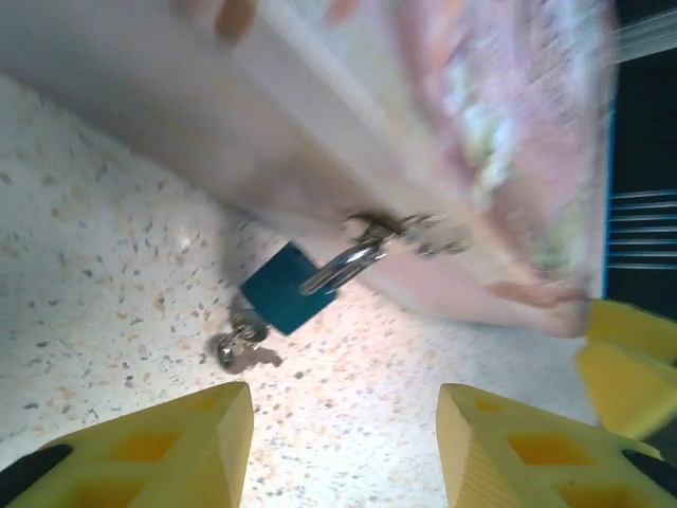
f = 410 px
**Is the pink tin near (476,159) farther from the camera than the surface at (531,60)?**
no

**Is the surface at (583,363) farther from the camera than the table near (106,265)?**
yes

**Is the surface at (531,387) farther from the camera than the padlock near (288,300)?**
yes

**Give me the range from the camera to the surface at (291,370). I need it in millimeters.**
171 millimeters

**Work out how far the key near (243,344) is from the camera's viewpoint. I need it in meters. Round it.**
0.15 meters

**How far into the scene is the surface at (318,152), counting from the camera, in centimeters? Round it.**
9 centimeters

